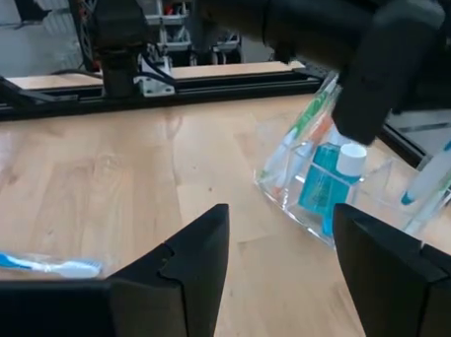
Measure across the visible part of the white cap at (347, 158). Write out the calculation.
Actual size ≈ 2.2 cm
Opposite edges: (338, 156), (364, 162)
Apparent size = √((364 - 338)² + (162 - 156)²) = 27 px
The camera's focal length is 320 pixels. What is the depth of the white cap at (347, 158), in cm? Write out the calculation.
Depth = focal length · actual size / apparent size = 320 · 2.2 / 27 = 26.1 cm
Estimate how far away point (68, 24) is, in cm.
215.6
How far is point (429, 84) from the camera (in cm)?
16.9
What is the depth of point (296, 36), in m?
0.18
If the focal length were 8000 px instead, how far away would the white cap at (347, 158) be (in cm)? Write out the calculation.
Depth = focal length · actual size / apparent size = 8000 · 2.2 / 27 = 651.9 cm
